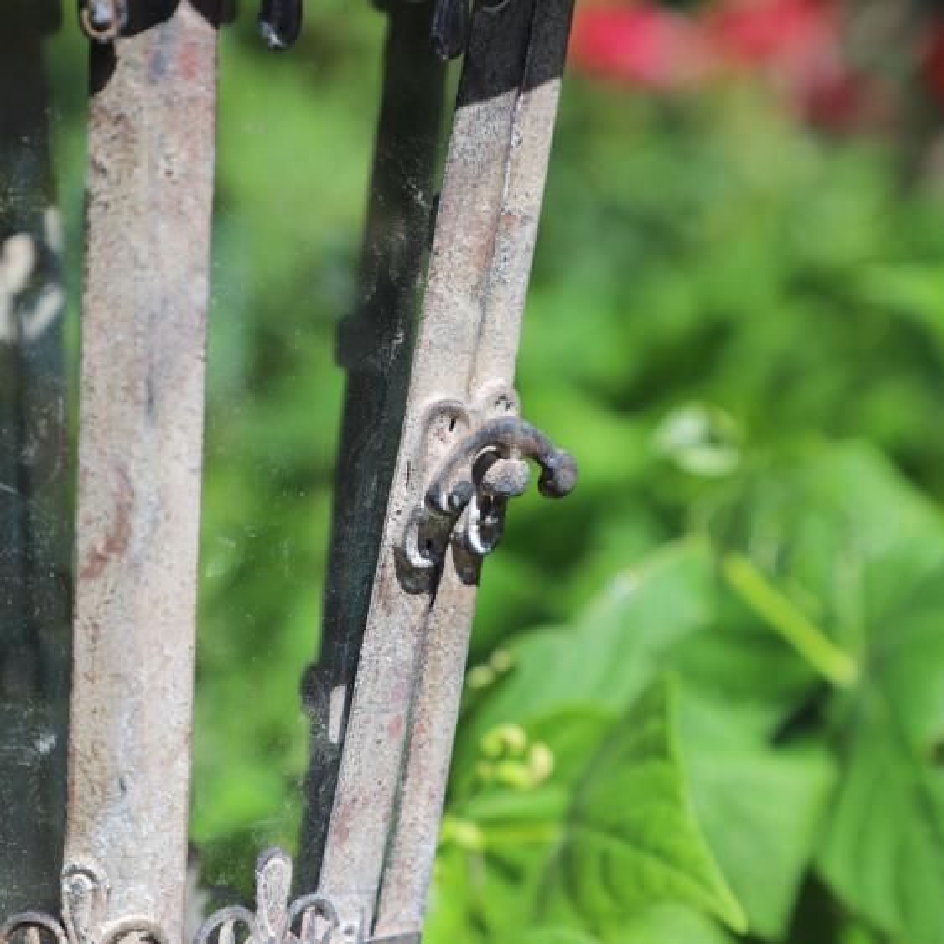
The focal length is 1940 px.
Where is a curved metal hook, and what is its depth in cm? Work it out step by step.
Position in the image: (505, 448)
Edge pixels: (433, 480), (569, 453)
Size in pixels = sqrt((569 - 433)^2 + (480 - 453)^2) = 139 px
Real size: about 2.5 cm
Distance = focal length * real size / size in pixels = 1940 * 2.5 / 139 = 34.9 cm
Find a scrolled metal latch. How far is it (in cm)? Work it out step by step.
Position in the image: (475, 478)
Edge pixels: (401, 572), (523, 420)
Size in pixels = sqrt((523 - 401)^2 + (572 - 420)^2) = 195 px
Real size: about 3.6 cm
Distance = focal length * real size / size in pixels = 1940 * 3.6 / 195 = 35.8 cm
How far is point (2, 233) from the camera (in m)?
0.336
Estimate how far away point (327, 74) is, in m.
0.346
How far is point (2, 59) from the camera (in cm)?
33.0
